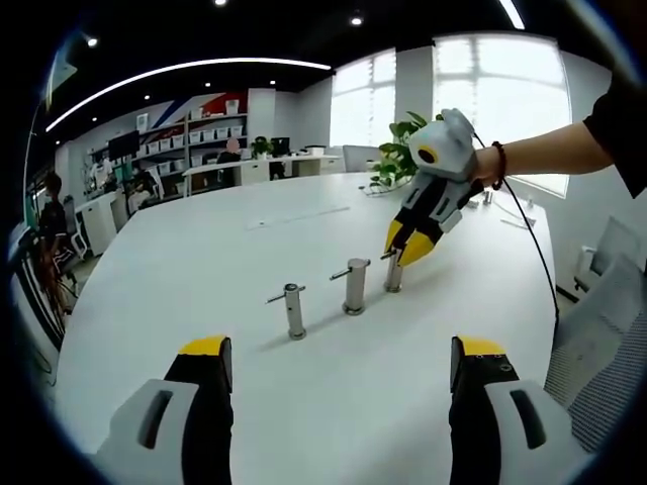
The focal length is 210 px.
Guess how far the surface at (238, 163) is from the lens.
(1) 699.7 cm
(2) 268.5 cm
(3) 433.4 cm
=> 2
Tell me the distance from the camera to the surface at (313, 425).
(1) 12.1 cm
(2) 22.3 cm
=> 1
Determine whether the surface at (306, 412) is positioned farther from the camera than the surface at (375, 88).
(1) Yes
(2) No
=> 2
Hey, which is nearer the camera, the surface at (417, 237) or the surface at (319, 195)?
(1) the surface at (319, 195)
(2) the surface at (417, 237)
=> 2
